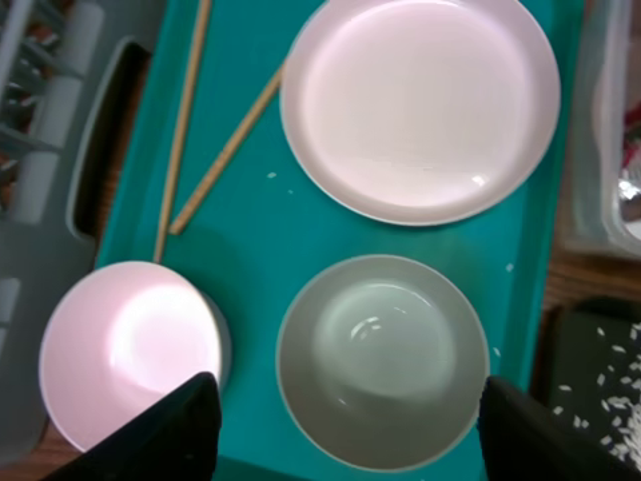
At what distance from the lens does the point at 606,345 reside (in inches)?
10.32

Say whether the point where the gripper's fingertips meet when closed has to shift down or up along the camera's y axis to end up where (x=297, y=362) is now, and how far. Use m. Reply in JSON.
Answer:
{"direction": "down", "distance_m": 0.041}

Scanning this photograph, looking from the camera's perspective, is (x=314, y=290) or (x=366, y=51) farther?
(x=366, y=51)

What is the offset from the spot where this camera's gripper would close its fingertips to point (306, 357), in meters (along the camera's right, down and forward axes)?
(-0.014, 0.040, 0.183)

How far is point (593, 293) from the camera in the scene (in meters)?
0.270

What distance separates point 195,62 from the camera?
34.2 cm

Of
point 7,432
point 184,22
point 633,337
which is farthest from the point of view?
point 184,22

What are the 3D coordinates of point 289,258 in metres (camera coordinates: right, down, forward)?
(-0.022, 0.013, 0.310)

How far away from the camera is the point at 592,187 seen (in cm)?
21.8

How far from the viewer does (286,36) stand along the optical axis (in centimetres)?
33.2

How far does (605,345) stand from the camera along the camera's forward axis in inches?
10.33

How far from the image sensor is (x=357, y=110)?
30.9 centimetres

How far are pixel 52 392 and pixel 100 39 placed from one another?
23.5 cm

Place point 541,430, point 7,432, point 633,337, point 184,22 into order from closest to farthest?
point 541,430
point 633,337
point 7,432
point 184,22

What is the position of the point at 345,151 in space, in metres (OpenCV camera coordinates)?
(0.018, -0.063, 0.305)

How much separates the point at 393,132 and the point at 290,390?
184mm

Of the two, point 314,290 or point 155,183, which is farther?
point 155,183

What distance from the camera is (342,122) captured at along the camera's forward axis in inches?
12.15

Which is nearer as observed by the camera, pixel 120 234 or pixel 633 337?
pixel 633 337

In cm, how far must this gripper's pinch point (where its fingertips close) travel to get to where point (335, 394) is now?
19.6

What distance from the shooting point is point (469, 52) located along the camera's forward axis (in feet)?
0.963

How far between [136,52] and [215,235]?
0.520 ft

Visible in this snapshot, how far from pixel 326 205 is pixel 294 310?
84mm

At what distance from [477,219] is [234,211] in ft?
0.567

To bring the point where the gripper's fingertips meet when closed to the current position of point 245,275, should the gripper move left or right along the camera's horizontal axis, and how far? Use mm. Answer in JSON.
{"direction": "left", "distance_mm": 59}

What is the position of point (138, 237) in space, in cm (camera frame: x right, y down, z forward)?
(-13.6, -0.2, 33.3)

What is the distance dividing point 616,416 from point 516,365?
2.78 inches
